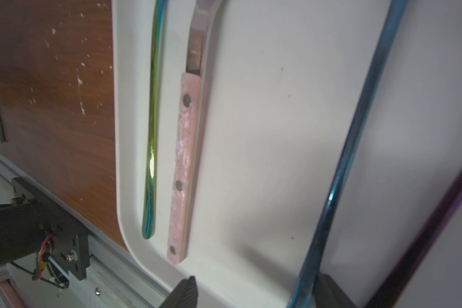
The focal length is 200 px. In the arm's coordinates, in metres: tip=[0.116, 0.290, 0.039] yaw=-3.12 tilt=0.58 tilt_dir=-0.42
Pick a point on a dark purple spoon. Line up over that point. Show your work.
Dark purple spoon: pixel (459, 191)
Spot straight below the gripper: (261, 264)
Gap right in the picture ≈ 0.070 m
Gap up in the picture ≈ 0.051 m
Picture right, in the arm's axes = (cos(yaw), sin(yaw)) = (cos(-3.12), sin(-3.12)) = (-1.000, -0.022)
Picture up, in the arm's axes = (-sin(yaw), cos(yaw)) = (0.022, -1.000)
Move = gap right × picture right + gap up × picture up = 0.070 × (-1.000, -0.022) + 0.051 × (0.022, -1.000) = (-0.069, -0.053) m
Target = tip + move = (0.116, 0.290) + (-0.069, -0.053) = (0.047, 0.237) m
Length of the move = √((-0.069)² + (-0.053)²) = 0.087 m
Lined up already (within 0.02 m)? 0.087 ≥ 0.02, so no
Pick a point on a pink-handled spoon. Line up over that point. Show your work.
Pink-handled spoon: pixel (184, 168)
Spot straight below the gripper: (261, 264)
Gap right in the picture ≈ -0.044 m
Gap up in the picture ≈ 0.048 m
Picture right, in the arm's axes = (cos(yaw), sin(yaw)) = (cos(-3.12), sin(-3.12)) = (-1.000, -0.022)
Picture up, in the arm's axes = (-sin(yaw), cos(yaw)) = (0.022, -1.000)
Move = gap right × picture right + gap up × picture up = -0.044 × (-1.000, -0.022) + 0.048 × (0.022, -1.000) = (0.045, -0.047) m
Target = tip + move = (0.116, 0.290) + (0.045, -0.047) = (0.161, 0.243) m
Length of the move = √(0.045² + (-0.047)²) = 0.065 m
Lined up already (within 0.02 m)? 0.065 ≥ 0.02, so no
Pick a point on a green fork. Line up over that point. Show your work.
Green fork: pixel (153, 120)
Spot straight below the gripper: (261, 264)
Gap right in the picture ≈ -0.075 m
Gap up in the picture ≈ 0.073 m
Picture right, in the arm's axes = (cos(yaw), sin(yaw)) = (cos(-3.12), sin(-3.12)) = (-1.000, -0.022)
Picture up, in the arm's axes = (-sin(yaw), cos(yaw)) = (0.022, -1.000)
Move = gap right × picture right + gap up × picture up = -0.075 × (-1.000, -0.022) + 0.073 × (0.022, -1.000) = (0.077, -0.071) m
Target = tip + move = (0.116, 0.290) + (0.077, -0.071) = (0.193, 0.219) m
Length of the move = √(0.077² + (-0.071)²) = 0.105 m
Lined up already (within 0.02 m)? 0.105 ≥ 0.02, so no
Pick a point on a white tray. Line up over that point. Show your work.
White tray: pixel (263, 134)
Spot straight below the gripper: (261, 264)
Gap right in the picture ≈ -0.001 m
Gap up in the picture ≈ 0.067 m
Picture right, in the arm's axes = (cos(yaw), sin(yaw)) = (cos(-3.12), sin(-3.12)) = (-1.000, -0.022)
Picture up, in the arm's axes = (-sin(yaw), cos(yaw)) = (0.022, -1.000)
Move = gap right × picture right + gap up × picture up = -0.001 × (-1.000, -0.022) + 0.067 × (0.022, -1.000) = (0.002, -0.067) m
Target = tip + move = (0.116, 0.290) + (0.002, -0.067) = (0.118, 0.223) m
Length of the move = √(0.002² + (-0.067)²) = 0.067 m
Lined up already (within 0.02 m)? 0.067 ≥ 0.02, so no
